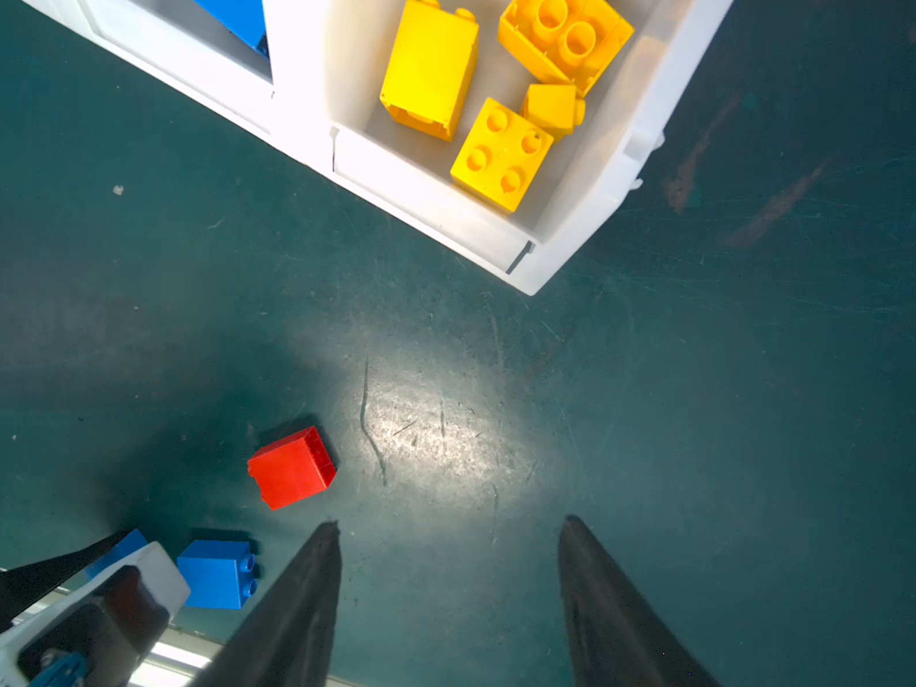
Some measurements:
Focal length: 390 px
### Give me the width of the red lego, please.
4.4 cm

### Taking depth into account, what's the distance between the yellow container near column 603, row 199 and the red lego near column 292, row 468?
20.2 cm

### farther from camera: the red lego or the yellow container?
the red lego

